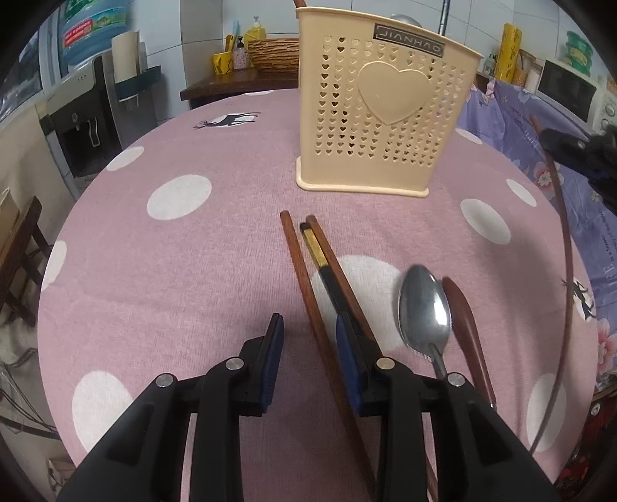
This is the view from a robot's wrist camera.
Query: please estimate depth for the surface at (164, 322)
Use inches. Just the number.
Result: 4.9
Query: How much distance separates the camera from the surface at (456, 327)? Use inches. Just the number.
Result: 4.9
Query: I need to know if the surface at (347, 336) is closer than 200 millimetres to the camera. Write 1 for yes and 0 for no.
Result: 1
